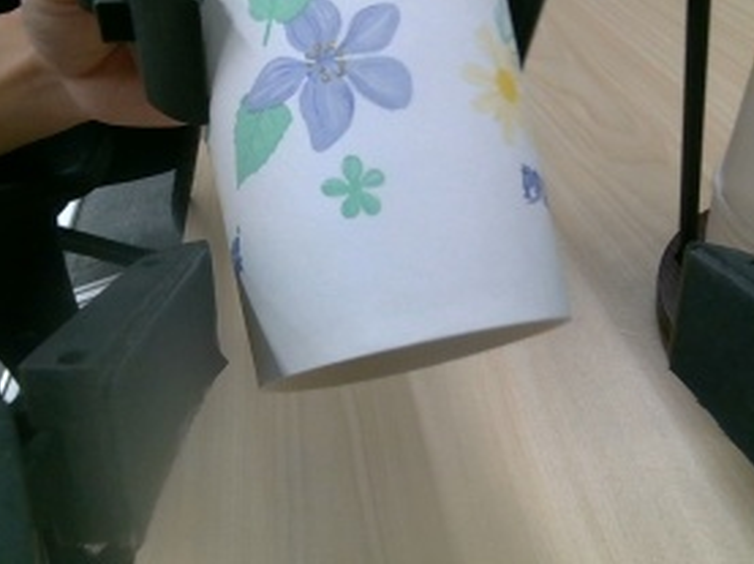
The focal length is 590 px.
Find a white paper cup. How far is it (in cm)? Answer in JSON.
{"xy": [377, 164], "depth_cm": 9.0}
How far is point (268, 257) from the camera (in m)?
0.10
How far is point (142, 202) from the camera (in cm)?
167.3
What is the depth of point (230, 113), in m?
0.10
